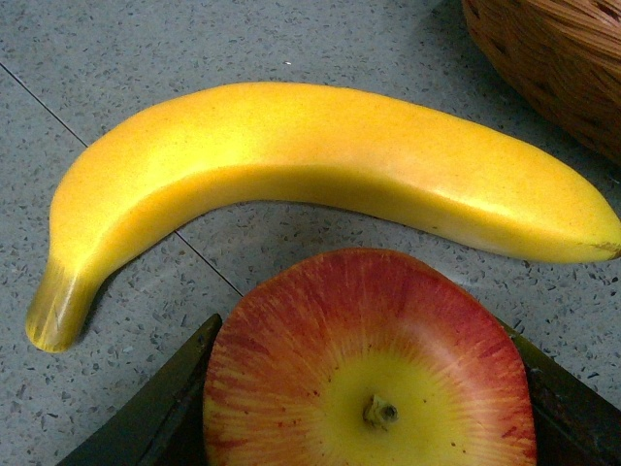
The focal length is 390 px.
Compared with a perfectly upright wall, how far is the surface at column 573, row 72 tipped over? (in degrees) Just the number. 34
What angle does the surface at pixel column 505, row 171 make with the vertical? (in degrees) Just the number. 79
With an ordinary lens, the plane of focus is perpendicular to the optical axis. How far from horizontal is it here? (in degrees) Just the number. 24
